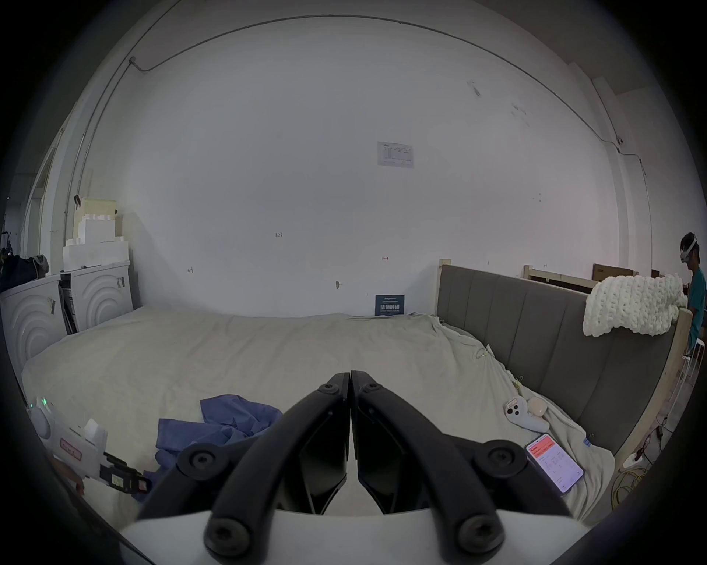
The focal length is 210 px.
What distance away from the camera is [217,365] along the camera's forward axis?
0.572 meters

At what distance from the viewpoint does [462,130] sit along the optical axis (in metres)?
1.094

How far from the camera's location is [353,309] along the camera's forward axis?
48.39 inches

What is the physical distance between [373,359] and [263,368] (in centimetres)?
37.2

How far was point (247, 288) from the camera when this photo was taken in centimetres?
115.6

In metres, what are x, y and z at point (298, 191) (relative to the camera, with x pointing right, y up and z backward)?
(-0.319, 0.525, -1.094)

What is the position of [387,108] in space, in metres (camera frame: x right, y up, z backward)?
(0.220, 1.133, -1.038)

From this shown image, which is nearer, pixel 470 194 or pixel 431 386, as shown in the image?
pixel 431 386

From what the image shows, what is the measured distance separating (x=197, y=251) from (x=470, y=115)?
2.160m

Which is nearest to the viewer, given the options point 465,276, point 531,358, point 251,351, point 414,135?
point 531,358

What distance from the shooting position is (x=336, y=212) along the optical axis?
44.65 inches

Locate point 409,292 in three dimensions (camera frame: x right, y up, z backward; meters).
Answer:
(0.337, -0.061, -1.243)

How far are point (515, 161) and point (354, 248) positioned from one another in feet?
4.937

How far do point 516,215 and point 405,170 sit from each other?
0.943 meters

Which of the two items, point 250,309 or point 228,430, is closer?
point 228,430

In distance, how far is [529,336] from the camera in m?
0.458

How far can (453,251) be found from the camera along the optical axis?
1.227m

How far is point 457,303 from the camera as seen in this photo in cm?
91.5

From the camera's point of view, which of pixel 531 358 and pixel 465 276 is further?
pixel 465 276

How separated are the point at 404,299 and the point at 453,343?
51.7 cm

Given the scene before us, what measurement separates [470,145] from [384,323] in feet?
4.448

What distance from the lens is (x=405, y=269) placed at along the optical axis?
48.02 inches

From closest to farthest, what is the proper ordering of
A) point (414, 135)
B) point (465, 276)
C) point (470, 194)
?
point (465, 276) → point (414, 135) → point (470, 194)
